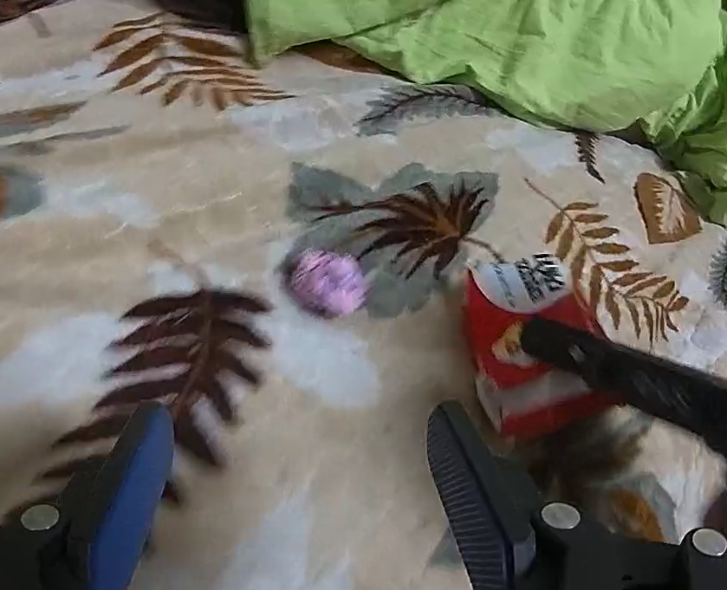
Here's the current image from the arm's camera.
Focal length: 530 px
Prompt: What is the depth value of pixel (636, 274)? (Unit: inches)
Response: The depth is 15.0 in.

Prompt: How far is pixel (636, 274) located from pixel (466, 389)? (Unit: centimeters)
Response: Somewhere around 22.0 cm.

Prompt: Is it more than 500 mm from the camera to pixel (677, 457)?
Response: nope

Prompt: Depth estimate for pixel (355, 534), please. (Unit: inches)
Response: 7.3 in, roughly.

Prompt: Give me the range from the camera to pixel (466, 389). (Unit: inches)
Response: Estimated at 9.8 in.

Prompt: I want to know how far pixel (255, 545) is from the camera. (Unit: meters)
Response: It's 0.168 m away.

